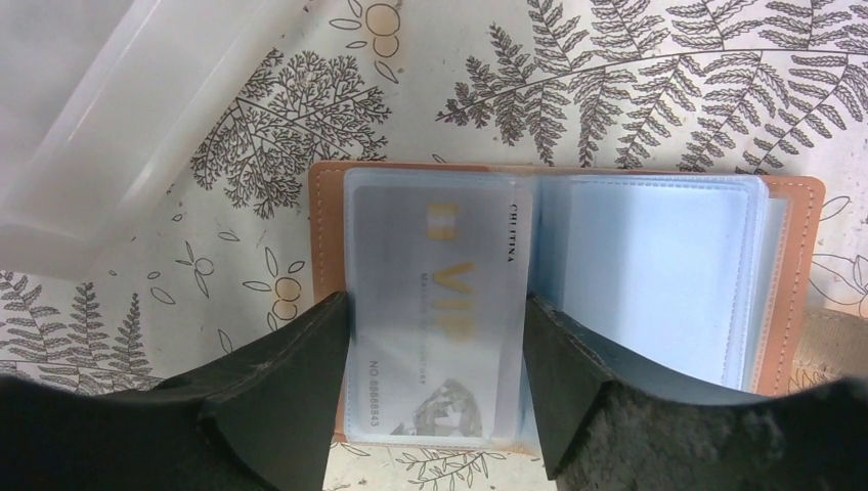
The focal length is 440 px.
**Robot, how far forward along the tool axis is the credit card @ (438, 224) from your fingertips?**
8 mm

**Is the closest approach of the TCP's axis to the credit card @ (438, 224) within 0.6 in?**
No

